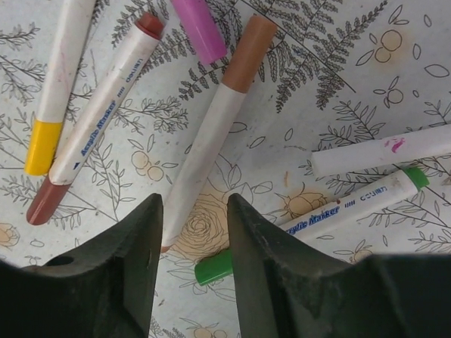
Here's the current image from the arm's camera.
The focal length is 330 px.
**What's the actual width across the brown end cap @ (260,29) (cm)? Number only.**
1.1

**real length of the brown end cap @ (260,29) (cm)? Number only.**
3.1

**Please report the distance between the lens and the brown end cap @ (260,29). Measure in cm. Number only.**
13.3

